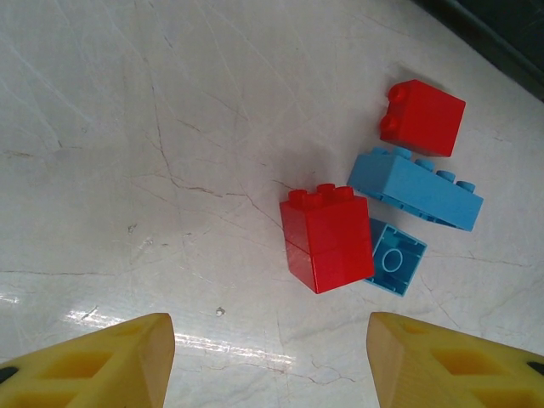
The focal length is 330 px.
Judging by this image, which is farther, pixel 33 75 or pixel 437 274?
pixel 437 274

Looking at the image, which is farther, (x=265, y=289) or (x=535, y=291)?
(x=535, y=291)

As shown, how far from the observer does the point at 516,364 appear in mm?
62

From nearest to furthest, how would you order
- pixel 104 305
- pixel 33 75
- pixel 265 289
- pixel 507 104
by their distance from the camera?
pixel 33 75 < pixel 104 305 < pixel 265 289 < pixel 507 104

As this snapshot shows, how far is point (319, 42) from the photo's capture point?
165 millimetres

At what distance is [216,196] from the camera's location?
160 millimetres

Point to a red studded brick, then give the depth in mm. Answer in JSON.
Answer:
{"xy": [327, 242], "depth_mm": 148}

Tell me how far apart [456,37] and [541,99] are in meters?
0.062

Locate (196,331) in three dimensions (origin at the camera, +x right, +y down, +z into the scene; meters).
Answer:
(-0.035, 0.063, 0.167)

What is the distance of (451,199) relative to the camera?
16.8 centimetres

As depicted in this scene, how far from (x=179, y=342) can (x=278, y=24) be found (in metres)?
0.162

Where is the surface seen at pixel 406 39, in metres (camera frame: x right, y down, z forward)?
(0.077, -0.091, 0.182)

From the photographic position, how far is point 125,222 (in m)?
0.148

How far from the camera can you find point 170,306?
16.1 cm

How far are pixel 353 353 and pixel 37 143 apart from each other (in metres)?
0.198

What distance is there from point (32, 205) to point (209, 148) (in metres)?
0.077

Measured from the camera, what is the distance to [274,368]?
18.6cm

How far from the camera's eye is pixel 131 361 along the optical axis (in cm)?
6.7
